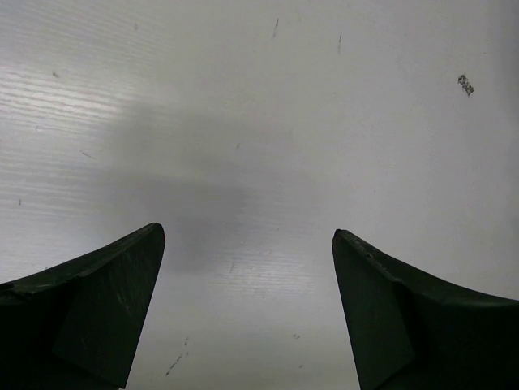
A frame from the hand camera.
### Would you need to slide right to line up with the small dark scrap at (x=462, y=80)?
yes

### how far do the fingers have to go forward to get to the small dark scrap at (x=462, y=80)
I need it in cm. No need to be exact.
25

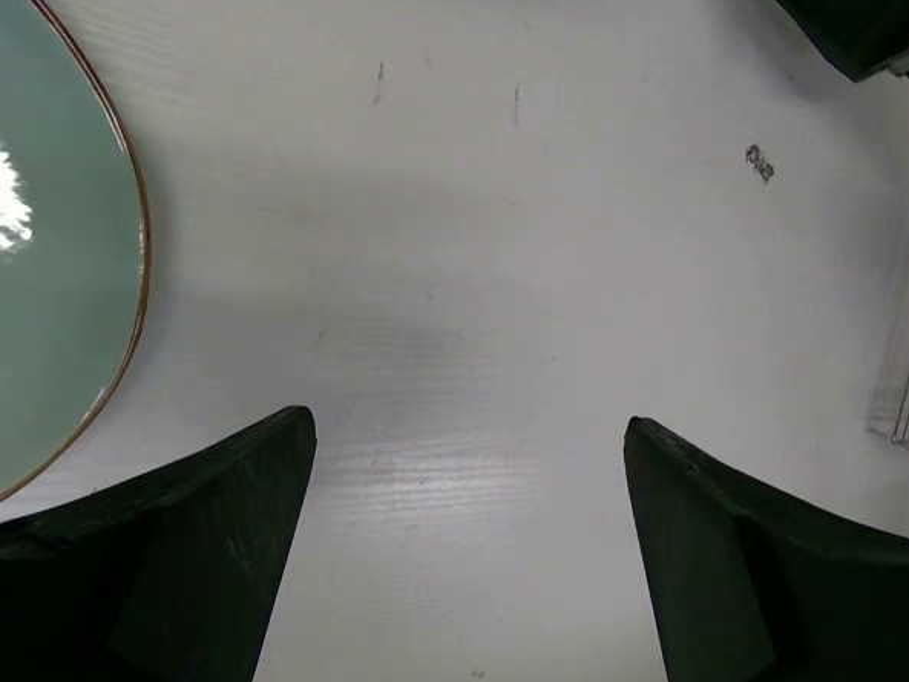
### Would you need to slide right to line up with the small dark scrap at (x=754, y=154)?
yes

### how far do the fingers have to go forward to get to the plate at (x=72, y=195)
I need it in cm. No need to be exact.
7

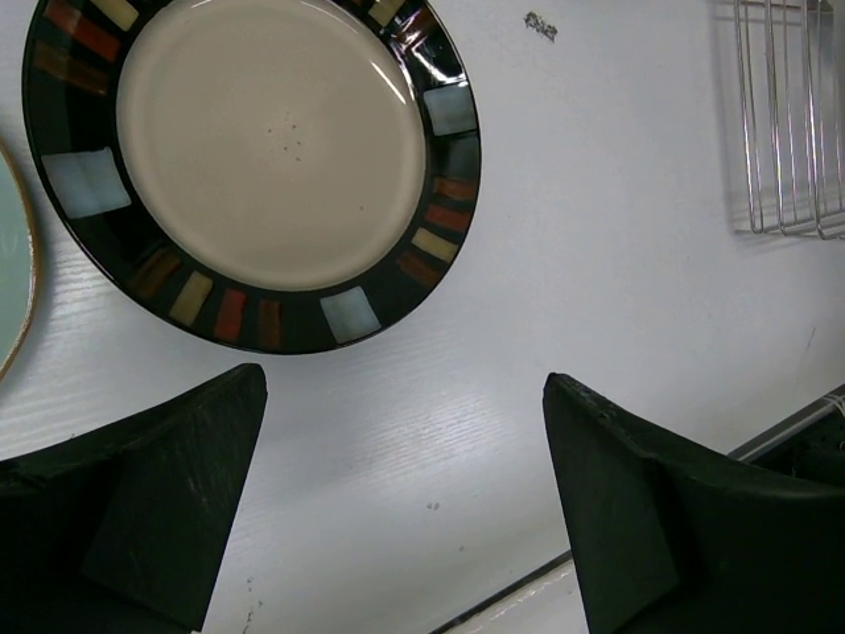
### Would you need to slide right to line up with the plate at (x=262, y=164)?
no

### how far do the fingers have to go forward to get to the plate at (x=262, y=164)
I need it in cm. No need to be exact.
15

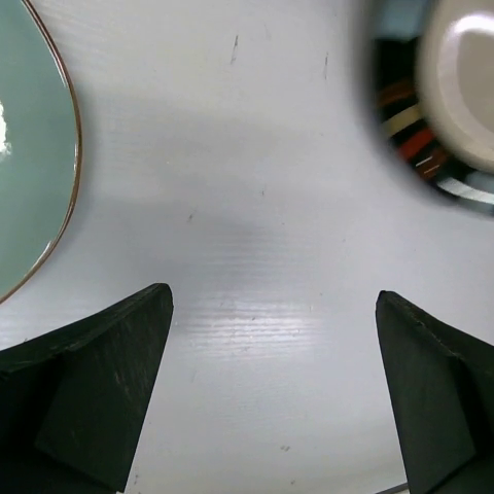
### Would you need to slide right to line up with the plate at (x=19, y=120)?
no

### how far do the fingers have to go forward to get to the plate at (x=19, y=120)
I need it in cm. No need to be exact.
8

